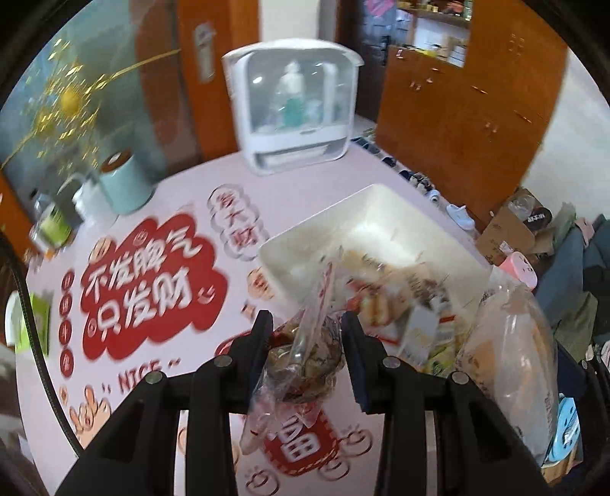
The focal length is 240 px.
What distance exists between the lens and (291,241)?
1.051ft

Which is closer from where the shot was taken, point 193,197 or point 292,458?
point 292,458

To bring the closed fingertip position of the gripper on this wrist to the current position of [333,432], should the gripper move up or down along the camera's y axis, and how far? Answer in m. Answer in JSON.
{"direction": "down", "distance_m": 0.184}

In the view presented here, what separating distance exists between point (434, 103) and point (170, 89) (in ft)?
5.841

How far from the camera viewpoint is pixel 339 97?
42.2cm

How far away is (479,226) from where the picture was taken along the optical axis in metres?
1.437

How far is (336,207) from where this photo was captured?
13.35 inches

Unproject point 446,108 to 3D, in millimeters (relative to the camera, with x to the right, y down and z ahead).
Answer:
(1061, -1109, 1234)

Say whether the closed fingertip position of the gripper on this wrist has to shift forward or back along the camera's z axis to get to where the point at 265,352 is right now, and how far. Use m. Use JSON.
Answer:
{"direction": "back", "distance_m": 0.039}

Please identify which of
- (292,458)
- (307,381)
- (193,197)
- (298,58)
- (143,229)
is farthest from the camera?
(193,197)

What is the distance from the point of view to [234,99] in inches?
15.96

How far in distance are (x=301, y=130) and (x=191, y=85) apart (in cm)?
31.0

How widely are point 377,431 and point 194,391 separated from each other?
11.10 inches

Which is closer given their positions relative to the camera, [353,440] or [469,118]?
[353,440]

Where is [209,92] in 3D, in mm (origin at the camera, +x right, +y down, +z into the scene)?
(-234, -412, 441)

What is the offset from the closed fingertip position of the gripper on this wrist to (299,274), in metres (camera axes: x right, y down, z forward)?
(-0.005, -0.011, 0.233)

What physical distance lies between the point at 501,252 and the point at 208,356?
1.695m

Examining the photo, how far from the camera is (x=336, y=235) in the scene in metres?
0.387

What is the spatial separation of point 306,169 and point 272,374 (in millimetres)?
519

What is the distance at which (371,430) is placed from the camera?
0.764 feet

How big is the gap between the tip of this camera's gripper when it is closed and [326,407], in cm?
20.0

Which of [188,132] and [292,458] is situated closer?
[292,458]

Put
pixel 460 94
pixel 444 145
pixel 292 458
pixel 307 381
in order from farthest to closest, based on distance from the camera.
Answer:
pixel 444 145 → pixel 460 94 → pixel 292 458 → pixel 307 381

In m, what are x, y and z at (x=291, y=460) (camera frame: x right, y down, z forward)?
(-0.015, 0.250, 0.211)

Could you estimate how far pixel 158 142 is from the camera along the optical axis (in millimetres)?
493

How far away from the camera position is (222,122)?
522 millimetres

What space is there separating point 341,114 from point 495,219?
4.355 feet
